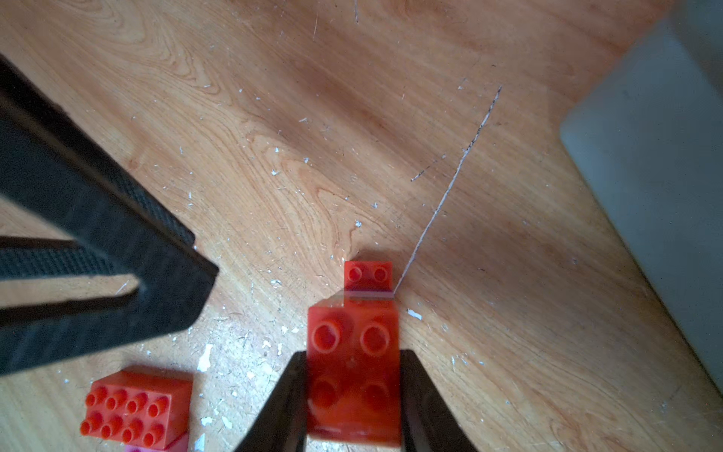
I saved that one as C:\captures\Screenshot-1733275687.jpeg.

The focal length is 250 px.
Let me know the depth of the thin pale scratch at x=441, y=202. The estimated depth of the thin pale scratch at x=441, y=202 from the camera is 185 millimeters.
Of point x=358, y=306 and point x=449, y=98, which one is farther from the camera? Between point x=449, y=98 and point x=358, y=306, the one lying at greater depth is point x=449, y=98.
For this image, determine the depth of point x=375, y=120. Point x=375, y=120 sits 199 millimeters from the camera.
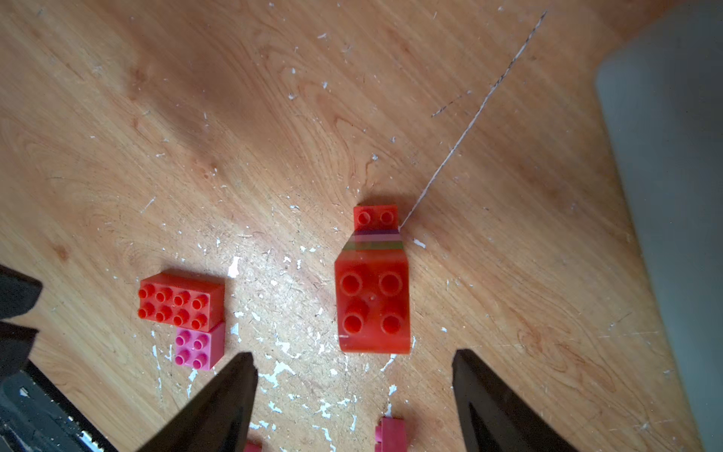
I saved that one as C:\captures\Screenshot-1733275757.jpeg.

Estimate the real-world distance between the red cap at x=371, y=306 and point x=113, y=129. Measured in 3D, the distance from the red cap at x=371, y=306 to point x=113, y=129 is 271 millimeters.
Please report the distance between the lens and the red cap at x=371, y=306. The distance between the lens and the red cap at x=371, y=306 is 106 millimeters.
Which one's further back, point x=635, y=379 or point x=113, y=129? Between point x=635, y=379 and point x=113, y=129, the more distant from the lens is point x=113, y=129.
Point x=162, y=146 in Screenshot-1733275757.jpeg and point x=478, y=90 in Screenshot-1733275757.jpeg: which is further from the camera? Measured from the camera, the farther of point x=162, y=146 in Screenshot-1733275757.jpeg and point x=478, y=90 in Screenshot-1733275757.jpeg is point x=162, y=146 in Screenshot-1733275757.jpeg.
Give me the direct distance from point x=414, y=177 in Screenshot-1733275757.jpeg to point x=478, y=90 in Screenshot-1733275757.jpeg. The real-world distance between point x=414, y=177 in Screenshot-1733275757.jpeg and point x=478, y=90 in Screenshot-1733275757.jpeg is approximately 74 millimeters.
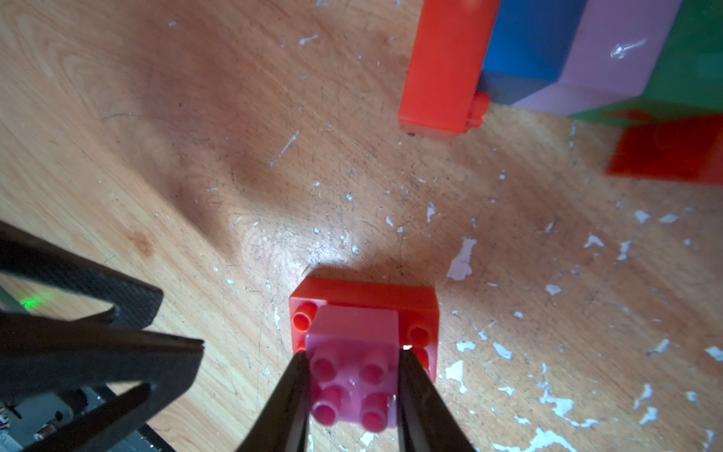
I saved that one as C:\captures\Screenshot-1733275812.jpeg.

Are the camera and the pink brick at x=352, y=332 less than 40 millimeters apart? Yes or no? no
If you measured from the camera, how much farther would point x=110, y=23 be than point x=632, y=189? The range offset of point x=110, y=23 beyond point x=632, y=189 is 29 millimeters.
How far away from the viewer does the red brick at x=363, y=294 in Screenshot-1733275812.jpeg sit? The camera sees the red brick at x=363, y=294 in Screenshot-1733275812.jpeg at a depth of 112 millimeters.
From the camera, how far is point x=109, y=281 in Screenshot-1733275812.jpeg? The camera sees point x=109, y=281 in Screenshot-1733275812.jpeg at a depth of 95 millimeters.
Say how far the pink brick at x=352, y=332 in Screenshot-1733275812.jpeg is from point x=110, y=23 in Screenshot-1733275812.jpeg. The Euclidean distance from the pink brick at x=352, y=332 in Screenshot-1733275812.jpeg to point x=110, y=23 in Screenshot-1733275812.jpeg measures 179 millimeters.
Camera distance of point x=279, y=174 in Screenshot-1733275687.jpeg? The camera sees point x=279, y=174 in Screenshot-1733275687.jpeg at a depth of 202 millimeters.
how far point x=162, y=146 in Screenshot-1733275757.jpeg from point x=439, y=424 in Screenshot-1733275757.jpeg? As the crow flies, point x=162, y=146 in Screenshot-1733275757.jpeg to point x=439, y=424 in Screenshot-1733275757.jpeg is 326 millimeters.
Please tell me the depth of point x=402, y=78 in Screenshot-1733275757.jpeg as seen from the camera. The distance from the camera to point x=402, y=78 in Screenshot-1733275757.jpeg is 189 millimeters.
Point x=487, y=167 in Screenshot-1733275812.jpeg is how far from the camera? Point x=487, y=167 in Screenshot-1733275812.jpeg sits 104 millimeters from the camera.
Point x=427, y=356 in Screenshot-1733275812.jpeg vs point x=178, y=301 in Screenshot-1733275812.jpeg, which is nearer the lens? Depth-wise, of point x=427, y=356 in Screenshot-1733275812.jpeg and point x=178, y=301 in Screenshot-1733275812.jpeg, the nearer is point x=427, y=356 in Screenshot-1733275812.jpeg.
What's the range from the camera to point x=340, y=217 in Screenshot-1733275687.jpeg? The depth at point x=340, y=217 in Screenshot-1733275687.jpeg is 192 millimeters.
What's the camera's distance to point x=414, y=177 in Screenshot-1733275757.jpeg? Measured from the camera, point x=414, y=177 in Screenshot-1733275757.jpeg is 196 millimeters away.
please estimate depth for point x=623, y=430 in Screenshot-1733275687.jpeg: From the lens, point x=623, y=430 in Screenshot-1733275687.jpeg is about 155 millimeters away.
